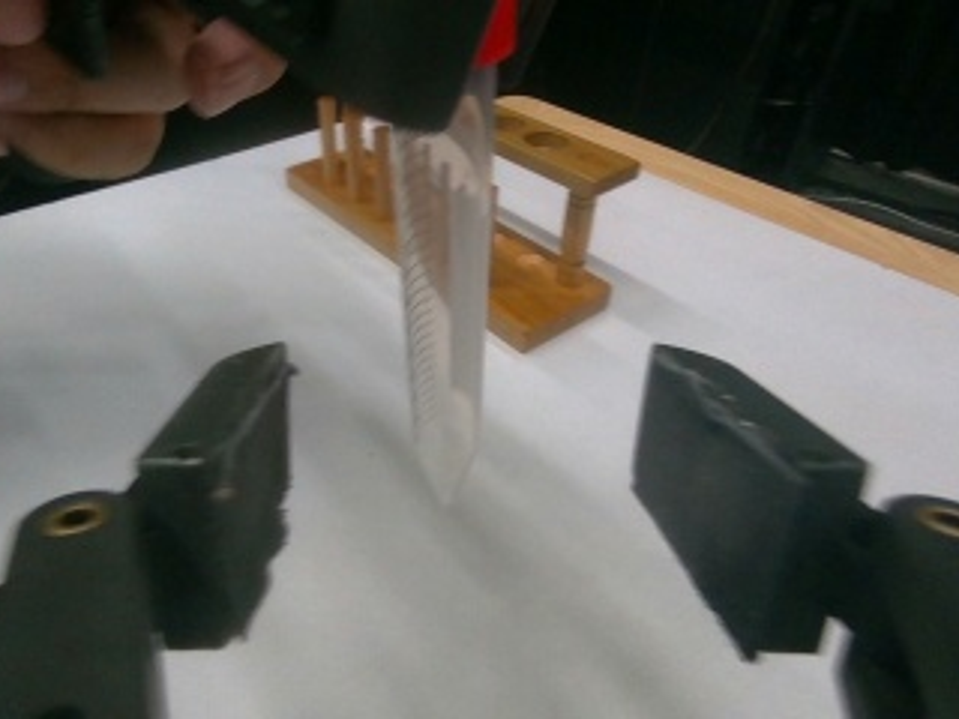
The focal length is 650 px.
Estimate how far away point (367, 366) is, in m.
0.326
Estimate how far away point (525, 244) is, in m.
0.376
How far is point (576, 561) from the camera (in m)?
0.241
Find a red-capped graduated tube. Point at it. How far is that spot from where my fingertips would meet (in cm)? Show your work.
Where the fingertips would meet: pixel (452, 396), depth ~ 11.2 cm
Red-capped graduated tube: pixel (442, 187), depth ~ 10.9 cm
Forward = object depth - fingertip depth = 10.9 - 11.2 = -0.3 cm
Right of the fingertips ~ -0.2 cm
Down from the fingertips ~ -3.5 cm
Total distance = sqrt(forward**2 + right**2 + down**2) = sqrt((-0.3)**2 + (-0.2)**2 + (-3.5)**2) = 3.5 cm
